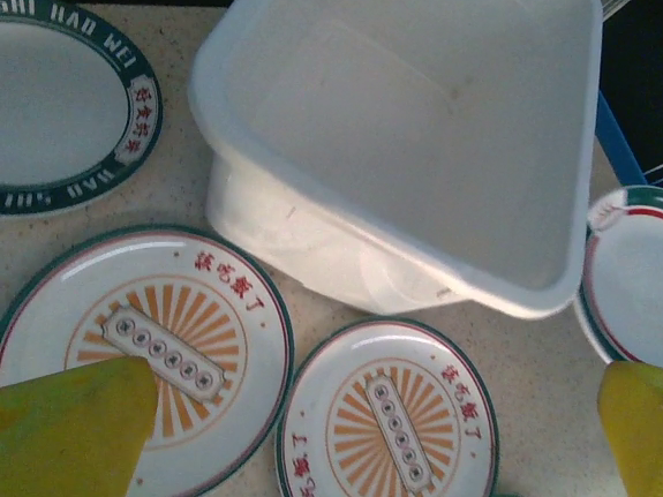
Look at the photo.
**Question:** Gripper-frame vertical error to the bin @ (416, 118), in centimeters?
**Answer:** Go 4.9 centimeters down.

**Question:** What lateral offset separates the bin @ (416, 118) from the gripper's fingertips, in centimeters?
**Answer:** My estimate is 4.2 centimeters to the right.

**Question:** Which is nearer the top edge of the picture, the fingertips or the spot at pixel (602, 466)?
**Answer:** The fingertips are closer to the top edge than the spot at pixel (602, 466).

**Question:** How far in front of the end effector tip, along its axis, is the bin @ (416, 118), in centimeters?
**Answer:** Roughly 41.1 centimeters ahead of the tips.

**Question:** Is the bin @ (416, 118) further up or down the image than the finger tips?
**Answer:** The bin @ (416, 118) is further up in the image.

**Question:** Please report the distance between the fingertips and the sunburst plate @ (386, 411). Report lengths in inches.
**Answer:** I estimate 11.5 inches.

